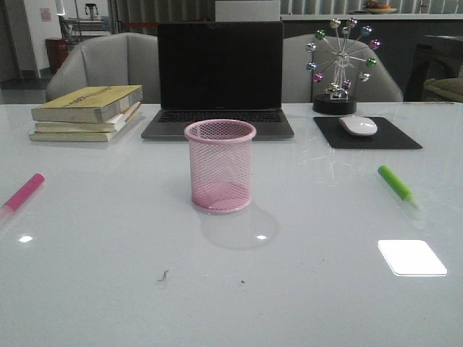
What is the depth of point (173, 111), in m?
0.879
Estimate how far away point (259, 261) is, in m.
0.369
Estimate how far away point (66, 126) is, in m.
0.698
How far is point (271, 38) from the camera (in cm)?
84.9
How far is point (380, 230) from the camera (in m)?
0.416
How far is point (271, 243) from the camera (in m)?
0.396
